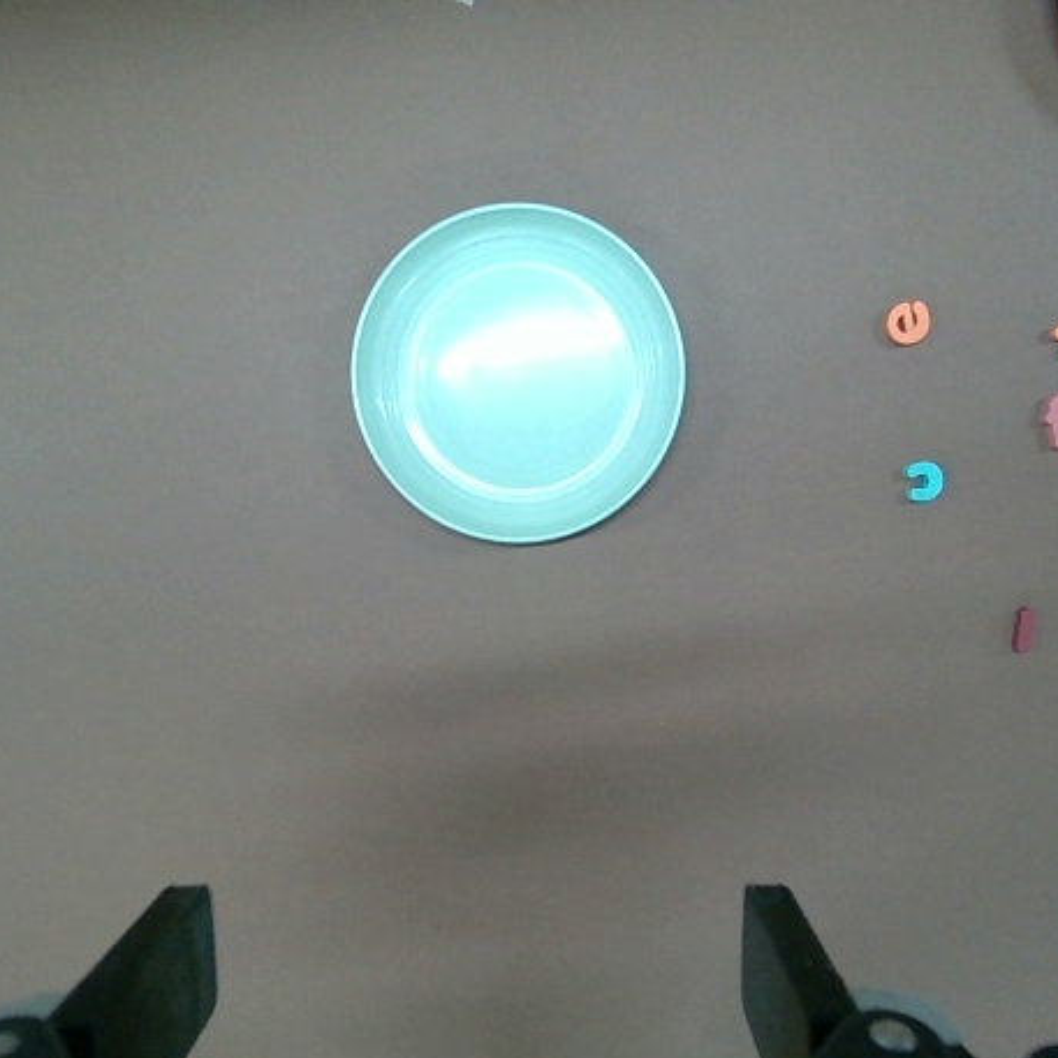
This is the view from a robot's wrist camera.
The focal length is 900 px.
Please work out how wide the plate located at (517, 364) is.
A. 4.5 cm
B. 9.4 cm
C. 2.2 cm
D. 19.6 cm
D
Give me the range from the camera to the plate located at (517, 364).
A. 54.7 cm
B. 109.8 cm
A
